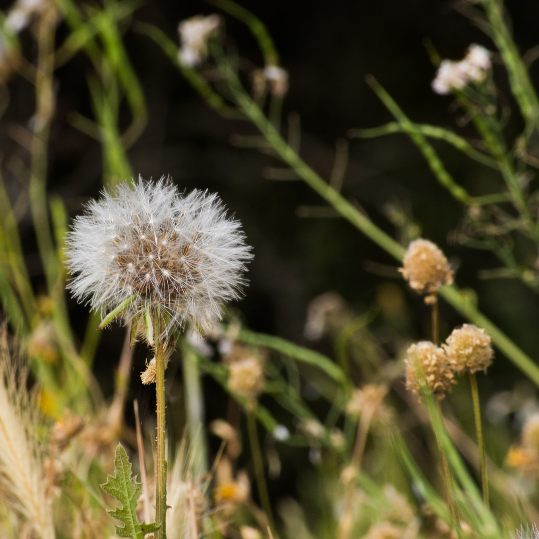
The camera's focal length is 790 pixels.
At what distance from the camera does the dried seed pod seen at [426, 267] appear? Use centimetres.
19.0 cm, roughly.
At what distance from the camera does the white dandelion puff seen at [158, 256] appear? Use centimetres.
17.8 cm, roughly.
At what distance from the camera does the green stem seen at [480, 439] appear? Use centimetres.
17.2 cm, roughly.
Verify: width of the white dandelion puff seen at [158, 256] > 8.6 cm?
No.
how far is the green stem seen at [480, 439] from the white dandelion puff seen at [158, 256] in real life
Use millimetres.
roughly 81 mm
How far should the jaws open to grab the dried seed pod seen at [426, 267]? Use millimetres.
Around 11 mm across.
